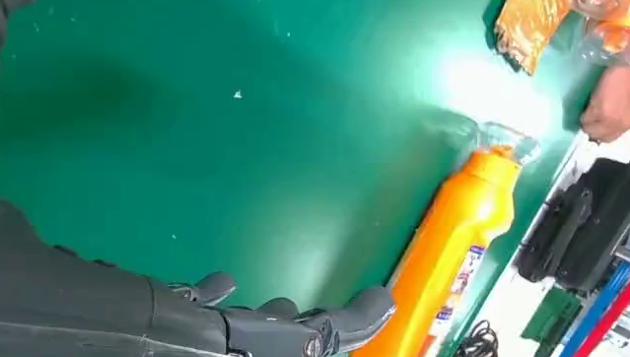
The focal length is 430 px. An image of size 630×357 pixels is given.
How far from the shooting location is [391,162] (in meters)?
0.387

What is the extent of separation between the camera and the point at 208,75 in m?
0.227

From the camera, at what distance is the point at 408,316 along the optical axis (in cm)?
42.7

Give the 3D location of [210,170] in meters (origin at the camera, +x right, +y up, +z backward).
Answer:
(-0.063, 0.005, -0.252)

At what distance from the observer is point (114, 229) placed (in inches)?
8.77

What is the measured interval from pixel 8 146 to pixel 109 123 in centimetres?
4.4

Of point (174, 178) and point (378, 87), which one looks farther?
point (378, 87)

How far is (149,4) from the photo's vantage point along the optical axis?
0.631 feet

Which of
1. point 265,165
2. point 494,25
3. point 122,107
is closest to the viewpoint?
point 122,107

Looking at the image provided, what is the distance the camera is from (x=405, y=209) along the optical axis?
44.0cm

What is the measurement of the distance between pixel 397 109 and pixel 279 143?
124 mm

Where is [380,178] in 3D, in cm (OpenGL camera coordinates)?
(5.7, -0.1, -38.4)

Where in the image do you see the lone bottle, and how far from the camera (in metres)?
(445,264), 0.423 metres

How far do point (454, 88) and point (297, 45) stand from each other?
20.4cm

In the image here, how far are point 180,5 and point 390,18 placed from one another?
0.532ft

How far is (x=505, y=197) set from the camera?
427mm

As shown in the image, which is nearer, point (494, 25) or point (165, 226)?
point (165, 226)

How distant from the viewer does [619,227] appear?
84.9 centimetres
